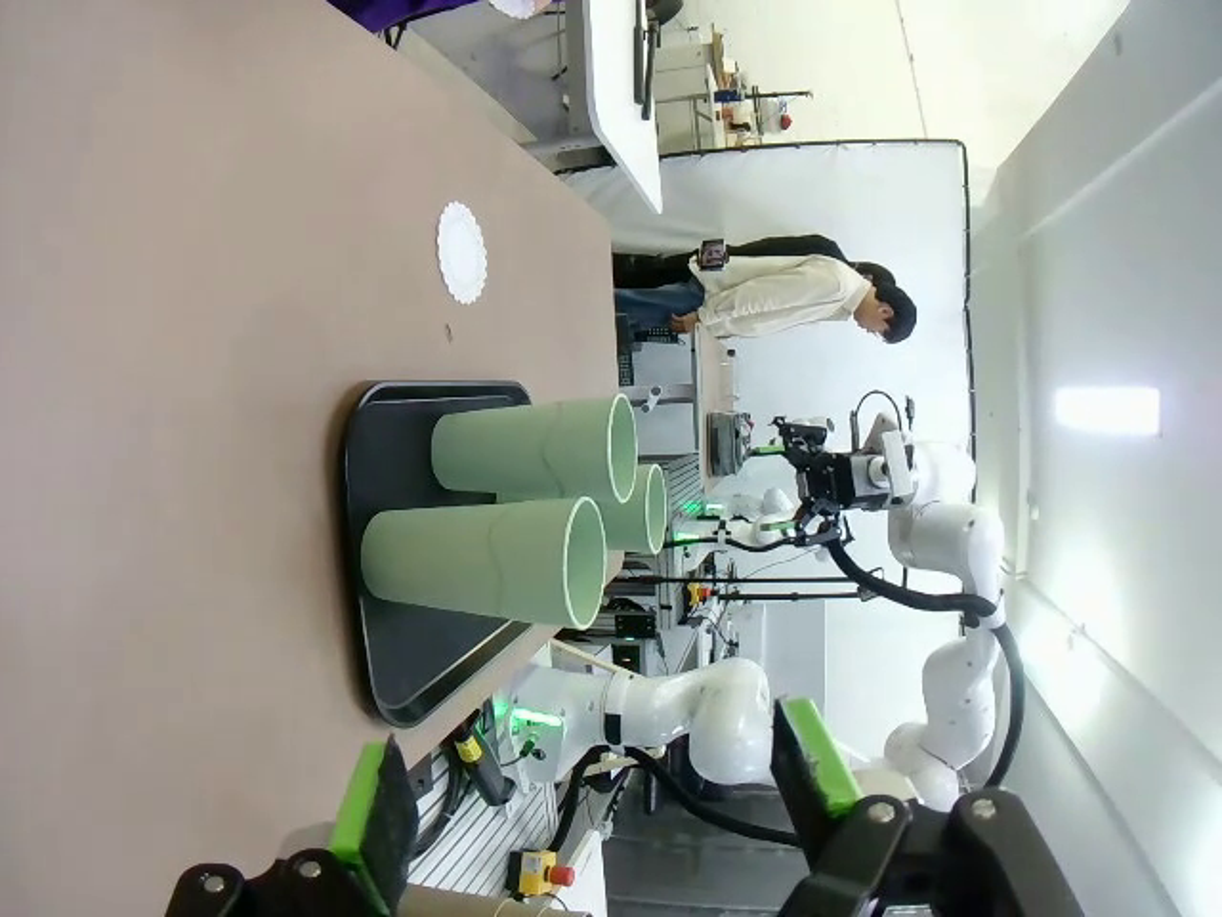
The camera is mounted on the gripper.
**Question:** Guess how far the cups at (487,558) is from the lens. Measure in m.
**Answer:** Looks like 0.419 m.

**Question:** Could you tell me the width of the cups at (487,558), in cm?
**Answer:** 7.1 cm

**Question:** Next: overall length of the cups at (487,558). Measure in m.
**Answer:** Approximately 0.171 m.

